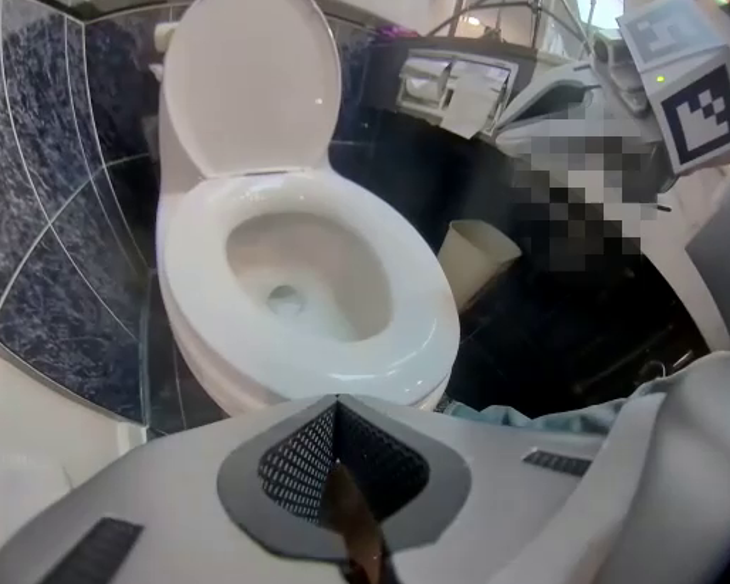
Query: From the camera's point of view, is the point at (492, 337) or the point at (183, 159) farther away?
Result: I'd go with the point at (492, 337).
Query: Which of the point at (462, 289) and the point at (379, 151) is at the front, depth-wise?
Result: The point at (462, 289), by the look of it.
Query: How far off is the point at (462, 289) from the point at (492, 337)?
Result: Around 28 cm, point to point.
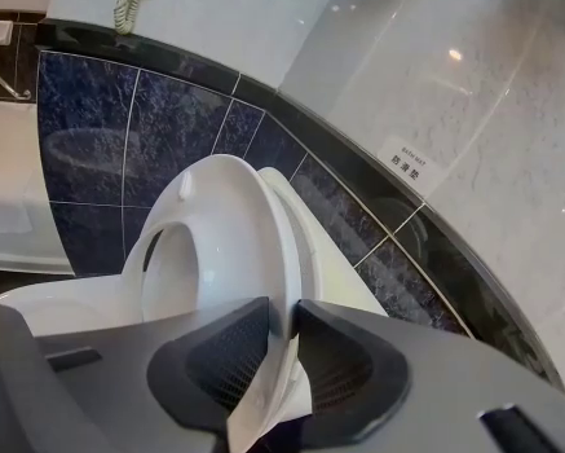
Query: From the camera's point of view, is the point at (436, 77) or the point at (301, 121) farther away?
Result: I'd go with the point at (301, 121).
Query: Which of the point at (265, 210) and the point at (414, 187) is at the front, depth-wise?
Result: The point at (265, 210), by the look of it.
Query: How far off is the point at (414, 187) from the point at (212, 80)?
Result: Around 47 cm, point to point.
